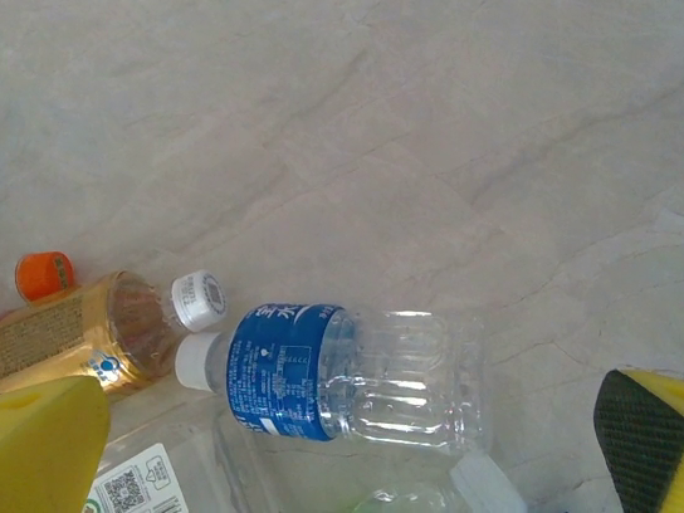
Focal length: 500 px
When the orange cap located at (43,274) is spotted before the blue-labelled bottle located at (322,374) during a straight side-to-side glance across the photo, toward which side, right or left, is the glance moving?
Answer:
right
If the camera image were flipped horizontally, on which side of the orange cap located at (43,274) would the blue-labelled bottle located at (322,374) appear, right or left?
Answer:
left
